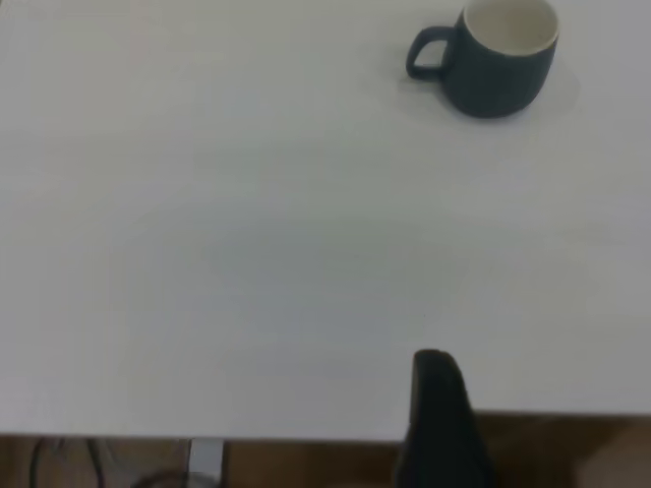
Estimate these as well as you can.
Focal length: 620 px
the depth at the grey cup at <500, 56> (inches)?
Depth: 19.5 in.

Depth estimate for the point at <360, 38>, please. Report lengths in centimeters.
Around 61.0 cm.

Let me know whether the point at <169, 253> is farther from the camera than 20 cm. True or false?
True.

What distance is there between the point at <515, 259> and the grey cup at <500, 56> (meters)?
approx 0.163 m

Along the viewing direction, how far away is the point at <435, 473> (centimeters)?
Maybe 8.5 cm.

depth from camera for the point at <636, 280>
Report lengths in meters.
It's roughly 0.508 m from the lens.

